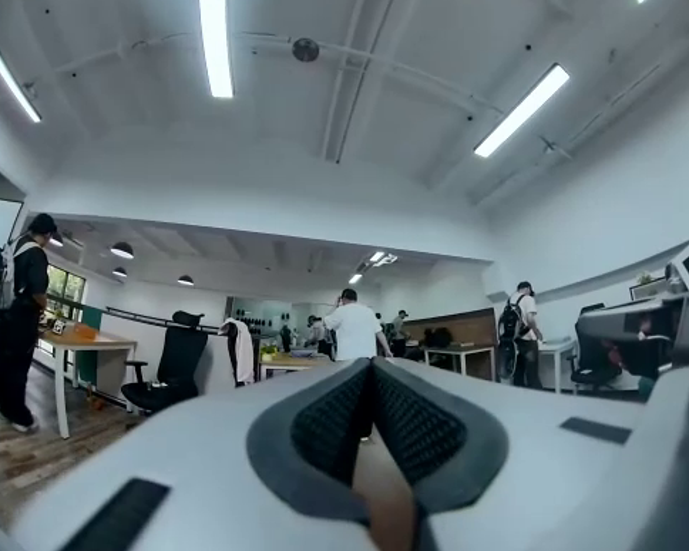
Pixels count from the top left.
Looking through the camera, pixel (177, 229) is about 2.37 m away.
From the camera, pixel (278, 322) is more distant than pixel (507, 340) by 3.18 m.
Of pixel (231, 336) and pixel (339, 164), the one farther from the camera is pixel (339, 164).
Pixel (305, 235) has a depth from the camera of 2.50 m.
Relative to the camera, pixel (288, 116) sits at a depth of 2.27 m.
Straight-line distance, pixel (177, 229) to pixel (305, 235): 1.68 m.
